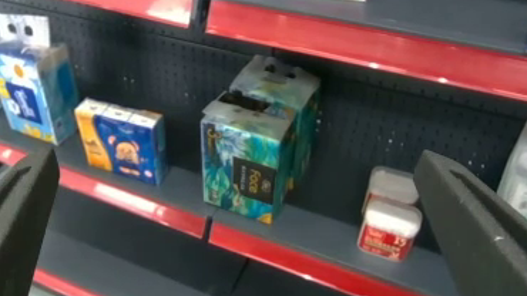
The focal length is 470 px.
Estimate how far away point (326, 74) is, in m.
0.827
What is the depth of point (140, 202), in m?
0.846
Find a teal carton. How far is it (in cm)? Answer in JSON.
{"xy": [248, 144], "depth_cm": 69.8}
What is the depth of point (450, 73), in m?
0.468
